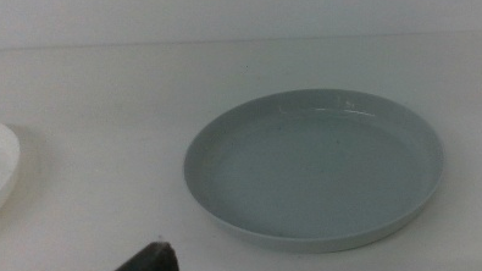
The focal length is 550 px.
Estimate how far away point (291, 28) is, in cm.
61.9
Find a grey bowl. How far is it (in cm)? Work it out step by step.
Position in the image: (312, 167)
Opposite edges: (184, 170), (441, 170)
Apparent size = 441 − 184 = 257 px
Physical size ≈ 17.9 cm
Depth = focal length × physical size / apparent size = 550 × 17.9 / 257 = 38.3 cm
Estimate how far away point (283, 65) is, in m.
0.568
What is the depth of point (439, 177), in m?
0.370
